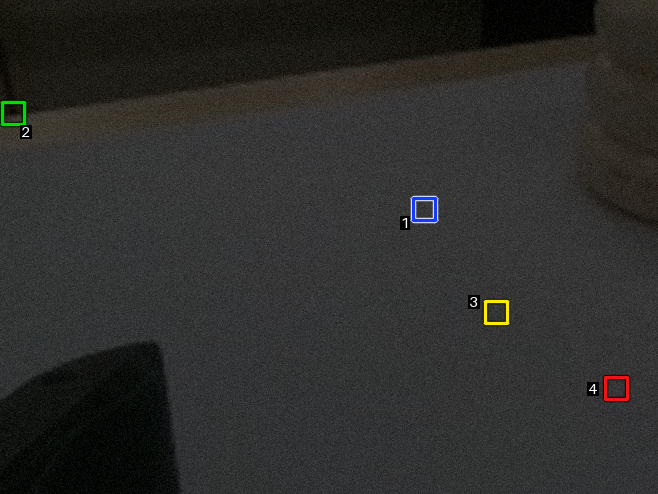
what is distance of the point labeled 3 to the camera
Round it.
Approx. 12 inches.
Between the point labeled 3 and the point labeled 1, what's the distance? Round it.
Approx. 3 inches.
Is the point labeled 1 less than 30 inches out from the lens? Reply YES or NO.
YES.
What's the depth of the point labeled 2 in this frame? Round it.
Approx. 61 inches.
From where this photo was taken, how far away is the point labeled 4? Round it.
Approx. 11 inches.
